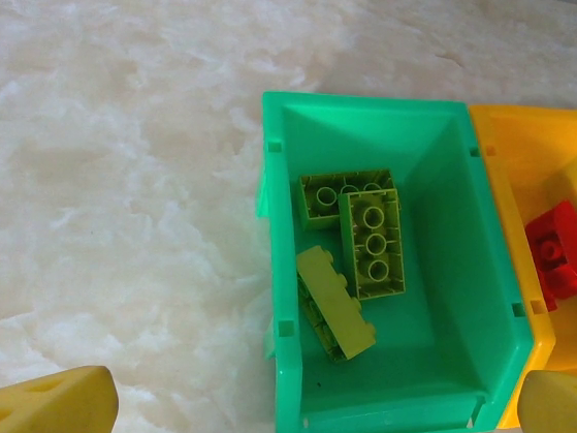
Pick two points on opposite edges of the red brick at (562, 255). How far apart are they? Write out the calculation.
Physical size ≈ 6.1 cm
Opposite edges: (550, 210), (574, 295)
Size in pixels = √((574 − 550)² + (295 − 210)²) = 88 px
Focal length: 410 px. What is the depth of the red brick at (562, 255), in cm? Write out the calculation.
Distance from the camera = focal length × physical size / size in pixels = 410 × 6.1 / 88 = 28.4 cm
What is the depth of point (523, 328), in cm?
19.2
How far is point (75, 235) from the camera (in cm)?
24.6
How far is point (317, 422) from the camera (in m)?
0.189
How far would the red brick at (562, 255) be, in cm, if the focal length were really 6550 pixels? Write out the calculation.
Distance from the camera = focal length × physical size / size in pixels = 6550 × 6.1 / 88 = 454.0 cm
